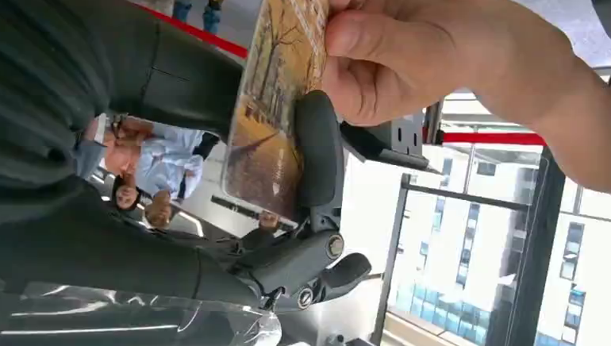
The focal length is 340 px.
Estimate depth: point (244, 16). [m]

~2.79 m.

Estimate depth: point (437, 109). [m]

~1.51 m.

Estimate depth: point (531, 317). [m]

~2.48 m.

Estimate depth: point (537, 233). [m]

~2.55 m.

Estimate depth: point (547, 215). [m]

~2.55 m.

